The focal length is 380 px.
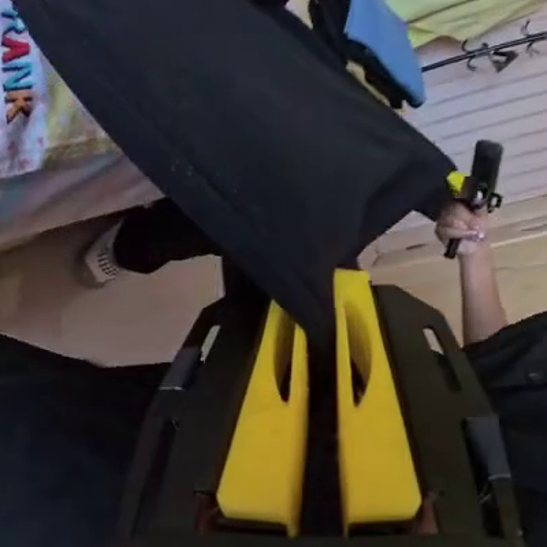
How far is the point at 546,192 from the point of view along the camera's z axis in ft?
7.39

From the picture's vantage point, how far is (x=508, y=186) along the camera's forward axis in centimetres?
232.9

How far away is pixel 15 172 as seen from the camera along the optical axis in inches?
9.85

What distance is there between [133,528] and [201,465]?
0.059 ft

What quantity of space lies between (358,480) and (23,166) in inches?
11.90

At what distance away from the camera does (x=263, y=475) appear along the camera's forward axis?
6.6 centimetres

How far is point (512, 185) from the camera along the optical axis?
2.33 meters

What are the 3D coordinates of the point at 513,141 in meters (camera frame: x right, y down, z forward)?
(1.603, -0.911, 2.203)

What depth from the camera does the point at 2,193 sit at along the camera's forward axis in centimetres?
25.4

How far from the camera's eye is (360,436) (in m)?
0.07

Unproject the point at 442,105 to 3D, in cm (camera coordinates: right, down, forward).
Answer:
(110.7, -113.7, 229.1)

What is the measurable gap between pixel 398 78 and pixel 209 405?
870 mm

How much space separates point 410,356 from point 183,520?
61 mm

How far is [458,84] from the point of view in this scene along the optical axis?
2180 millimetres

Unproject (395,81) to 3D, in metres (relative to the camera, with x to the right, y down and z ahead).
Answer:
(0.261, -0.429, 0.767)

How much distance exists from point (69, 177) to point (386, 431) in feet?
1.07

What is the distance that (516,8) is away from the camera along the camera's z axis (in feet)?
5.49
